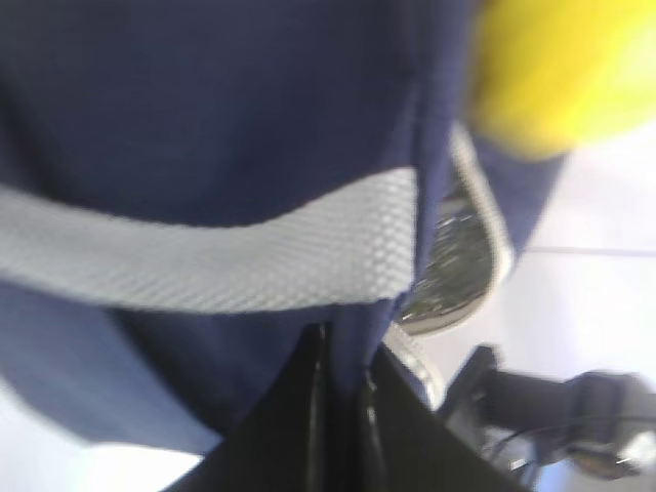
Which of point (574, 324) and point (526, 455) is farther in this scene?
point (574, 324)

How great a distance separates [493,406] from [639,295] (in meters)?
0.325

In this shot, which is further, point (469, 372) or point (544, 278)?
point (544, 278)

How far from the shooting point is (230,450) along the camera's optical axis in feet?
0.229

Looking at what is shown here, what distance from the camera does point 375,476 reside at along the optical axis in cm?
6.4

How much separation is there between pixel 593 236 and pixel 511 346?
248mm

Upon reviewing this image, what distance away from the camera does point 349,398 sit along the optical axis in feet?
0.287

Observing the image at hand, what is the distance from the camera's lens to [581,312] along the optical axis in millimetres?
804

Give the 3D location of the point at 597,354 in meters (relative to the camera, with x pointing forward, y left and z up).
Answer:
(0.804, -0.425, -0.198)

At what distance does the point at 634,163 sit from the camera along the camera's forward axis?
27.04 inches

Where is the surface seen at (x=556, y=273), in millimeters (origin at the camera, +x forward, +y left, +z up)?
(811, -364, -71)

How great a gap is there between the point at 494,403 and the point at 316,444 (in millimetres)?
577

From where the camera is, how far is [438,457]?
0.068 m

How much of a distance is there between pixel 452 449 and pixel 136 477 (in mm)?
269

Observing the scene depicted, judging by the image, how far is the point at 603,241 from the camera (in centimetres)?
75.2

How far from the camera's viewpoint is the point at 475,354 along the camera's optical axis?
63.7cm

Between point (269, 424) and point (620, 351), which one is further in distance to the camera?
point (620, 351)

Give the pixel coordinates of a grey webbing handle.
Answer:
(204,255)
